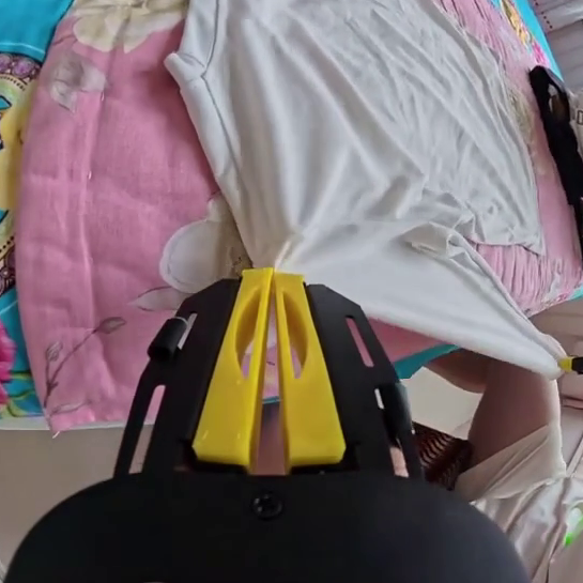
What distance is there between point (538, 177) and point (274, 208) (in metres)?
0.703

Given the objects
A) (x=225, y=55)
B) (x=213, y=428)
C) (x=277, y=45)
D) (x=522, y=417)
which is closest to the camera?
(x=213, y=428)

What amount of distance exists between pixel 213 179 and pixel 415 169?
0.199 meters

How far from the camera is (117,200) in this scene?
0.521ft

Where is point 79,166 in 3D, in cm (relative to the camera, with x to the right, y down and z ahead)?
(-12.8, -7.4, 14.4)

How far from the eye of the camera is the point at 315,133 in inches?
8.56

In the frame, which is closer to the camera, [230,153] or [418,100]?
[230,153]

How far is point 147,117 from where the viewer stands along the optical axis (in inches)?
6.32

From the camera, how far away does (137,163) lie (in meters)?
0.161

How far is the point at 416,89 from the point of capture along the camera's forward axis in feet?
0.943

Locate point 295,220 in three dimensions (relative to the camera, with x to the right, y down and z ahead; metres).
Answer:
(0.003, -0.048, 0.201)

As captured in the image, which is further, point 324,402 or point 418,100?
point 418,100

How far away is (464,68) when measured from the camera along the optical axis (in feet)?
1.202

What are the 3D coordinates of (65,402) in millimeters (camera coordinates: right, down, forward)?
(-149, 77, 159)

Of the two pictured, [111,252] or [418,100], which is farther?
[418,100]

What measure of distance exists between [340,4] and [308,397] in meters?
0.393

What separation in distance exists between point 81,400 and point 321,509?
0.624 ft

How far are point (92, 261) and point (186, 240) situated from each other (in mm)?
61

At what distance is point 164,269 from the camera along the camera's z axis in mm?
179

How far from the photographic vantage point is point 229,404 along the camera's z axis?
0.072 meters

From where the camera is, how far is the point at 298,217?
8.13 inches

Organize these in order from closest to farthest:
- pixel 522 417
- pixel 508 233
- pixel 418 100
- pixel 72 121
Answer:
pixel 72 121 → pixel 418 100 → pixel 508 233 → pixel 522 417

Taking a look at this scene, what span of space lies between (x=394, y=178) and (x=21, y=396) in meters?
0.356
